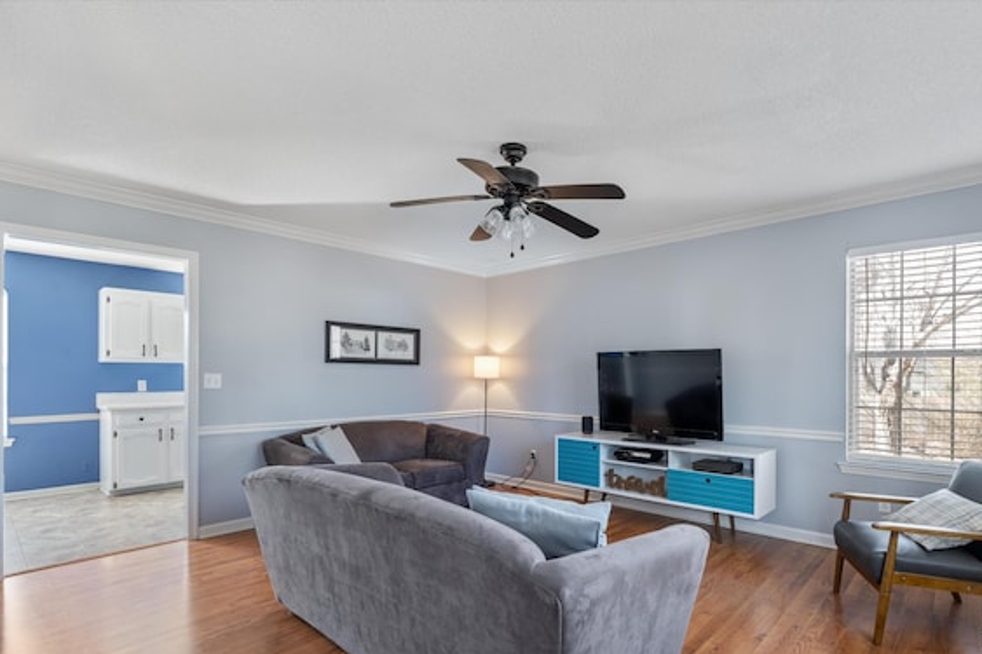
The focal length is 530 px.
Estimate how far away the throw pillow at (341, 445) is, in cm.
417.6
